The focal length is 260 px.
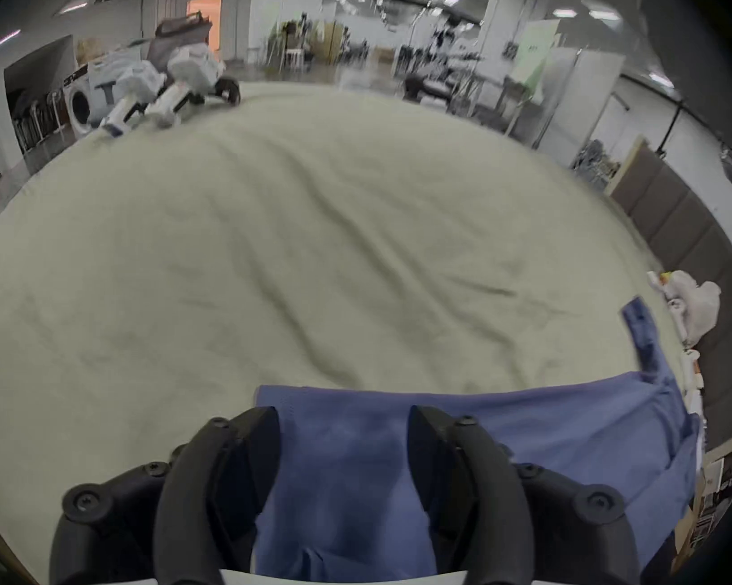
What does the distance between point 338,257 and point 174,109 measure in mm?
531

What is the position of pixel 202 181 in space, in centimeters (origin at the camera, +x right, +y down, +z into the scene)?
(-17.5, -12.3, 22.2)

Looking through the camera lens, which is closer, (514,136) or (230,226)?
(230,226)

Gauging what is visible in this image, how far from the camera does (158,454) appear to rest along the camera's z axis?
85 mm

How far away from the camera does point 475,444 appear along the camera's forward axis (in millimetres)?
71

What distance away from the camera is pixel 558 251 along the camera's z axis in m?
0.300

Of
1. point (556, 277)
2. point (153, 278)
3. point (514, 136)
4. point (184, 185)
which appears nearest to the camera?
point (153, 278)

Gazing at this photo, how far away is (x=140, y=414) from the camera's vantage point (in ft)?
0.308

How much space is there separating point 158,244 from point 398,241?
0.210 meters

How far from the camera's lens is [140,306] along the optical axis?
5.14 inches

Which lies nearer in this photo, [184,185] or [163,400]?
[163,400]

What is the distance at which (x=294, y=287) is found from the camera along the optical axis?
0.552ft

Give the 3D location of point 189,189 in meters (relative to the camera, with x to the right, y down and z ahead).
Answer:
(-0.184, -0.111, 0.211)

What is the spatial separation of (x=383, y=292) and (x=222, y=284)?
0.114 metres

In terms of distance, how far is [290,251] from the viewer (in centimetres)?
18.7

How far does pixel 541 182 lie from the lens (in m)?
0.486

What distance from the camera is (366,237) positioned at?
8.41 inches

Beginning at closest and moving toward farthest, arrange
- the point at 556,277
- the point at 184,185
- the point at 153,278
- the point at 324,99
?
the point at 153,278
the point at 184,185
the point at 556,277
the point at 324,99

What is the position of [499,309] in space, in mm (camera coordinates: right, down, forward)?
(115, 14, 201)

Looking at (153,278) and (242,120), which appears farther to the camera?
(242,120)

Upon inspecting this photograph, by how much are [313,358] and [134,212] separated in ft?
0.790

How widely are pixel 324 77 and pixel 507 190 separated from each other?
4235 millimetres

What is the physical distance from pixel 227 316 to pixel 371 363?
3.75 inches
